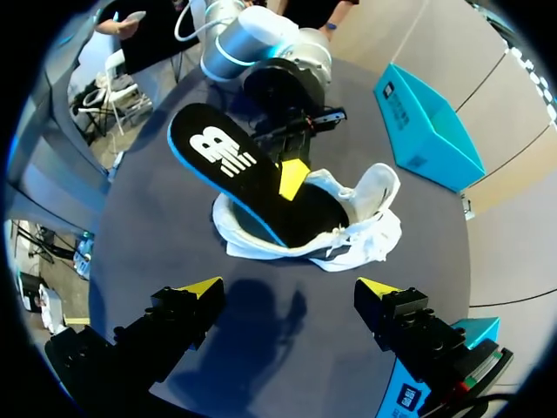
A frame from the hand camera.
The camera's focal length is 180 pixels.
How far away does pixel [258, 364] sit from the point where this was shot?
The camera is 8 in from pixel [258, 364].
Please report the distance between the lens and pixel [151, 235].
Around 10 in.
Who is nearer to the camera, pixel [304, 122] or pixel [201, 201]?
Pixel [304, 122] is nearer.
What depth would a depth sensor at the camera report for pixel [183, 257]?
Close to 10 in.
